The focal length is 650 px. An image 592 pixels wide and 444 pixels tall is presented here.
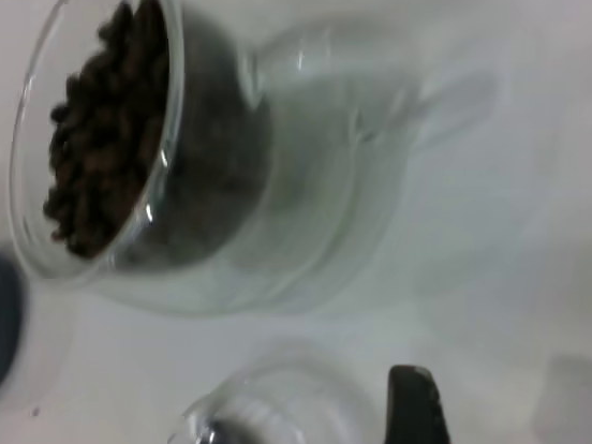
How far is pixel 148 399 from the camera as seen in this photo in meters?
0.27

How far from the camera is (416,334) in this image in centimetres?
18.9

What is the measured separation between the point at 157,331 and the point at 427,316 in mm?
132

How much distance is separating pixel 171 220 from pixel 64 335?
0.615ft

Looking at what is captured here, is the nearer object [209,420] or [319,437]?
[319,437]

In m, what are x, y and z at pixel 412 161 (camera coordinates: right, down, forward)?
(0.035, -0.018, 0.198)

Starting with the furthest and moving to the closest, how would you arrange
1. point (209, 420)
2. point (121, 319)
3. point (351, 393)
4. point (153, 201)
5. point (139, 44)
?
1. point (121, 319)
2. point (209, 420)
3. point (351, 393)
4. point (139, 44)
5. point (153, 201)

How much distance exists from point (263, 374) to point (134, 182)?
90mm

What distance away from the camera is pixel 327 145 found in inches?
7.90

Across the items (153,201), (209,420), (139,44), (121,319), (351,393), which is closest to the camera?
(153,201)

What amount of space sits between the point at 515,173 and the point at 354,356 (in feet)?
0.24

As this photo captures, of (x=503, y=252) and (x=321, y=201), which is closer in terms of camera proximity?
(x=503, y=252)

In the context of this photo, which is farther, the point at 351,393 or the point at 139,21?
the point at 351,393

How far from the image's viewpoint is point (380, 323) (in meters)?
0.20

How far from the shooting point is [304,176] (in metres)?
0.21

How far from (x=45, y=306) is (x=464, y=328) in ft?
0.80

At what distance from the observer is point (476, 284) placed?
179mm

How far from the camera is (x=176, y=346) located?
0.869 feet

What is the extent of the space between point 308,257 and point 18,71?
29.2 centimetres

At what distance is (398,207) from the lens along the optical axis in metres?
0.20

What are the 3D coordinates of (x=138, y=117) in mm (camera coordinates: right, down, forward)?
(-42, -28, 176)

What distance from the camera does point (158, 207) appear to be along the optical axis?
0.16 meters

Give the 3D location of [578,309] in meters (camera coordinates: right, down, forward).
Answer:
(0.069, 0.021, 0.159)
